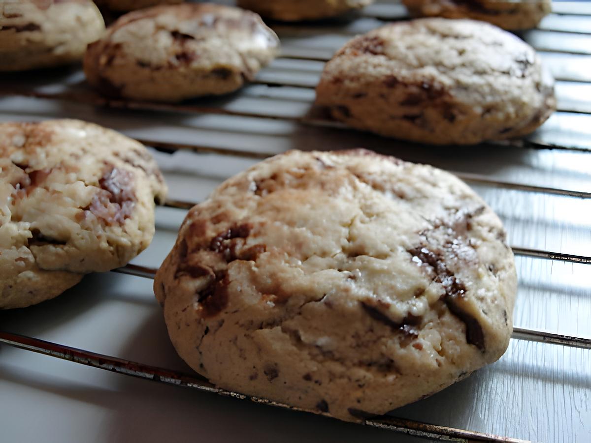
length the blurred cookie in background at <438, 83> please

Around 0.064 metres long.

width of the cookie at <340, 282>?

About 0.072 metres.

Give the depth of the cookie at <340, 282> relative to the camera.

The cookie at <340, 282> sits about 0.168 metres away.

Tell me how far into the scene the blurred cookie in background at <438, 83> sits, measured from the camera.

I'd say 0.232 metres.

